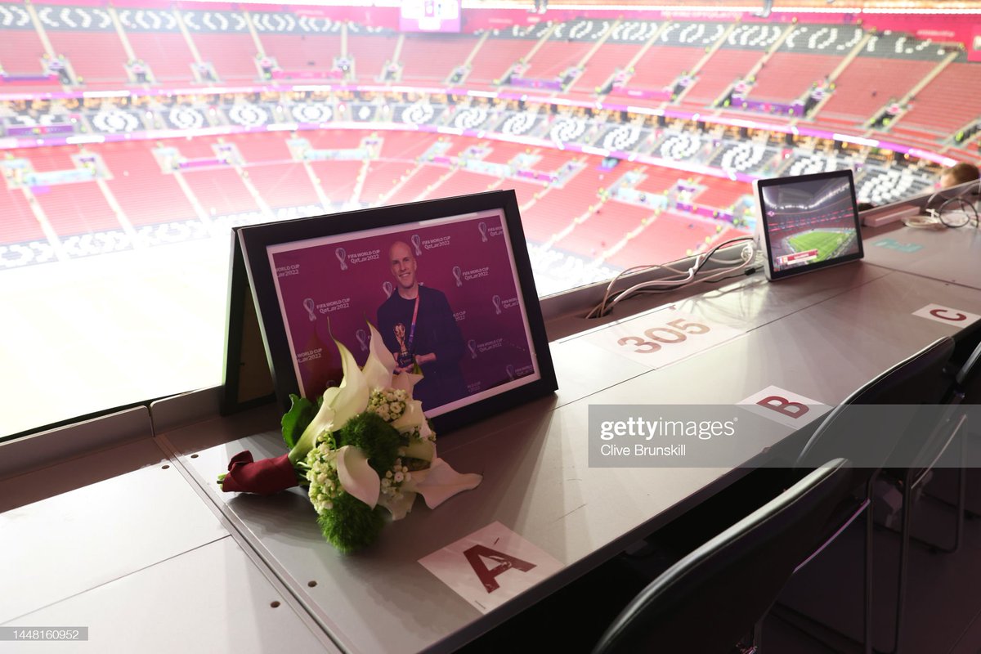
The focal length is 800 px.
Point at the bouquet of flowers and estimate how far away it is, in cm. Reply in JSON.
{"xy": [355, 453], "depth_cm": 91.8}
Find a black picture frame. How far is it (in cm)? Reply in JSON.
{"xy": [399, 222], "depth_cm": 115.1}
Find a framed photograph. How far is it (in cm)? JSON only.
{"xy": [409, 300], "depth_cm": 114.9}
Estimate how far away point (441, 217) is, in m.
1.191
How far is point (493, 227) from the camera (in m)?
1.243
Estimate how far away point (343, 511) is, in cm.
89.9
